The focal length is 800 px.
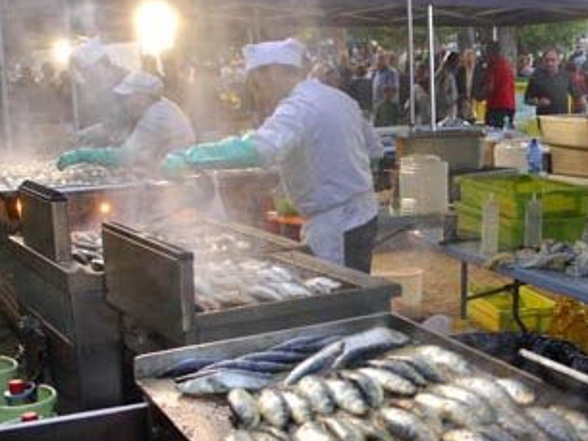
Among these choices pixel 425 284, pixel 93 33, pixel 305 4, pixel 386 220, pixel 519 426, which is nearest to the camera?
pixel 519 426

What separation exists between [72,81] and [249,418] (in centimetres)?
868

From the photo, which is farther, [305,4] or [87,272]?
[305,4]

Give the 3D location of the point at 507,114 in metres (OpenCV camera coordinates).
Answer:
(3.83, -1.91, 13.92)

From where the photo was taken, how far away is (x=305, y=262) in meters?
4.00

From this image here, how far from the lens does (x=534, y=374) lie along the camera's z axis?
231 cm

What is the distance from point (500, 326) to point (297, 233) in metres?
1.93

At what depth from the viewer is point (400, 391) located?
7.58ft

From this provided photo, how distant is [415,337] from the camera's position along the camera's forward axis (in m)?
2.79

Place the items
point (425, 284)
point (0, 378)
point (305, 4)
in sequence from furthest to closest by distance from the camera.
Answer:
point (305, 4) > point (425, 284) > point (0, 378)

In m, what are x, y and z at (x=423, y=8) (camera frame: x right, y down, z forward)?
(1.89, -3.12, 11.56)

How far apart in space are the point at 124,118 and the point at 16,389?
4425mm

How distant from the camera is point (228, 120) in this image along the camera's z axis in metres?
12.0

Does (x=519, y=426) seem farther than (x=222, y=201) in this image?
No

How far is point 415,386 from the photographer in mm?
2338

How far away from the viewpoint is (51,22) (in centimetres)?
1153

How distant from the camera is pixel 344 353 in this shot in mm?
2578

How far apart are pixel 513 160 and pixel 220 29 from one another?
26.6 feet

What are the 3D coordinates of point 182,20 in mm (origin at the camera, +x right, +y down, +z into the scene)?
(-1404, -2571, 10535)

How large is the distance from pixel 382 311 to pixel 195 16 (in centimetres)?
596

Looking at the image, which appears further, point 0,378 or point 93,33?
point 93,33

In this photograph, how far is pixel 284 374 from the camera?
2.58 m

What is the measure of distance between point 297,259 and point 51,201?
1354 millimetres
